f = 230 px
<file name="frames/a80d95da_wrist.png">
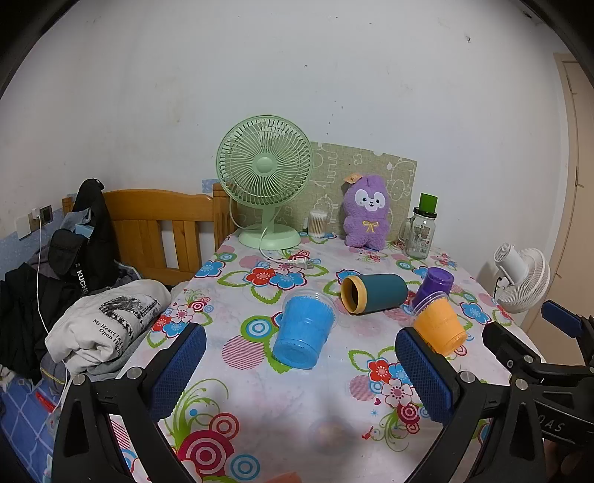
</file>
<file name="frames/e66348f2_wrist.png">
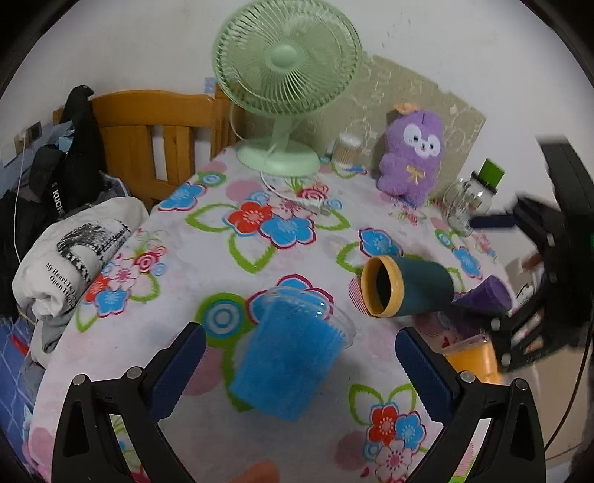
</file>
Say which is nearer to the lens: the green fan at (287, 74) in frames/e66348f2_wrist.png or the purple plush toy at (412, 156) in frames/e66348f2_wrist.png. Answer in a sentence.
The green fan is nearer the lens.
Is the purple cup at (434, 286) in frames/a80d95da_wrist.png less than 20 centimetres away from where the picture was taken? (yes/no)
No.
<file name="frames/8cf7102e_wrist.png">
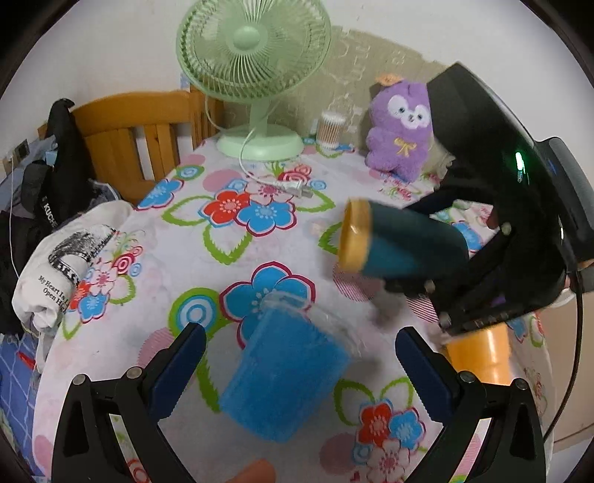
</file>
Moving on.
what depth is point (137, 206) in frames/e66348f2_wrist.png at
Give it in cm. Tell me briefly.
About 45.3 centimetres.
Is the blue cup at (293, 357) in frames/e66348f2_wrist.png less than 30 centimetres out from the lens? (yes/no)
Yes.
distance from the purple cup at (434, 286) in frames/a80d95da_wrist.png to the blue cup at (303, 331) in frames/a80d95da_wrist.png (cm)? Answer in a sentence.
It's about 23.7 centimetres.
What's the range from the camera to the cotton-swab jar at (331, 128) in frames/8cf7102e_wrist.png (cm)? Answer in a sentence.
The cotton-swab jar at (331, 128) in frames/8cf7102e_wrist.png sits about 41.4 centimetres away.
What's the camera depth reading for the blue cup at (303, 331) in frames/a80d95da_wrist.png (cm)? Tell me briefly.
Roughly 24.4 centimetres from the viewpoint.
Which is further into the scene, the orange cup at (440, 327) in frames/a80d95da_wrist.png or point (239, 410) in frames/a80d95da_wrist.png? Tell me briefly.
Looks like the orange cup at (440, 327) in frames/a80d95da_wrist.png.
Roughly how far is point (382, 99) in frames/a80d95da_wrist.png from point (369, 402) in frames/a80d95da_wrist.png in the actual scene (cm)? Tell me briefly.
Somewhere around 74.8 centimetres.
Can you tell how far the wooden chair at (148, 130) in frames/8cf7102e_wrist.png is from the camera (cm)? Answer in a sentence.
The wooden chair at (148, 130) in frames/8cf7102e_wrist.png sits about 43.8 centimetres away.
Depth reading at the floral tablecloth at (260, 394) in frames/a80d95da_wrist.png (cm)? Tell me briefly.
Somewhere near 21.4 centimetres.
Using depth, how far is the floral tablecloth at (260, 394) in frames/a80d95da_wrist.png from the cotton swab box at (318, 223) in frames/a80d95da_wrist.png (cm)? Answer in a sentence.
My estimate is 53.1 centimetres.
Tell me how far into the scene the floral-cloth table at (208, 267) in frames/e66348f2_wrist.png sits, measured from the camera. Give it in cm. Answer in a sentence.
The floral-cloth table at (208, 267) in frames/e66348f2_wrist.png sits about 22.8 centimetres away.
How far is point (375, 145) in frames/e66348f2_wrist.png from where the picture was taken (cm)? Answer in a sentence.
The camera is 46.9 centimetres from point (375, 145) in frames/e66348f2_wrist.png.
